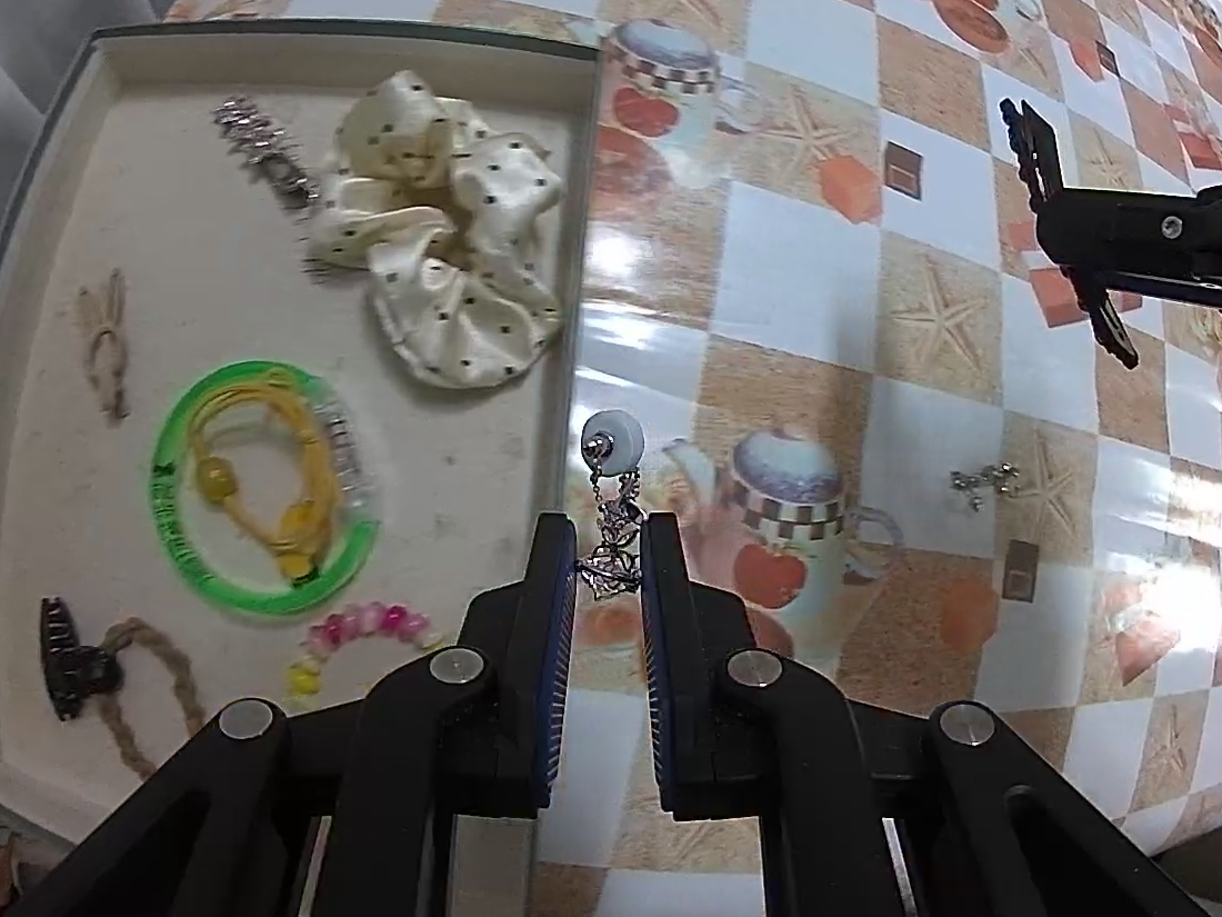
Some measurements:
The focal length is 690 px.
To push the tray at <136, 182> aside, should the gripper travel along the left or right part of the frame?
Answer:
left
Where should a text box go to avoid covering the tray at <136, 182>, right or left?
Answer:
right
